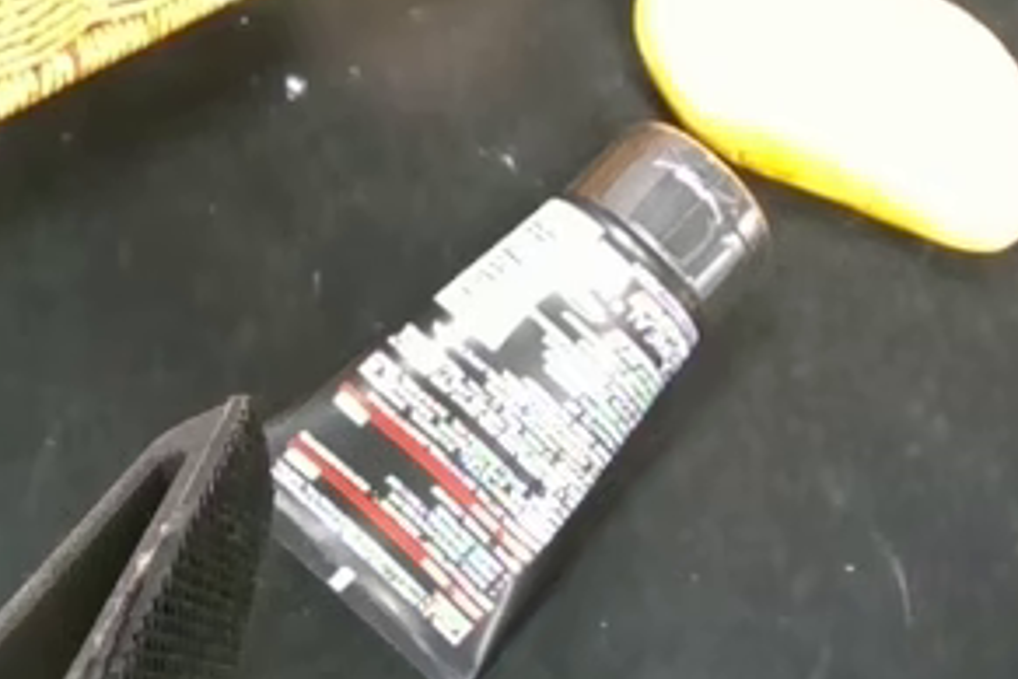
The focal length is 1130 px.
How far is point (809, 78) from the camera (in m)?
0.281
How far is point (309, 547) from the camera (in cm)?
25.4
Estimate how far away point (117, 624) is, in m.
0.084
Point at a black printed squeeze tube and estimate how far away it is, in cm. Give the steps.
Location: (449, 449)
Edges: (343, 600), (656, 127)
Apparent size = √((656 - 343)² + (600 - 127)²) = 567 px
Real size ≈ 12.9 cm
Depth = focal length × real size / apparent size = 1130 × 12.9 / 567 = 25.7 cm
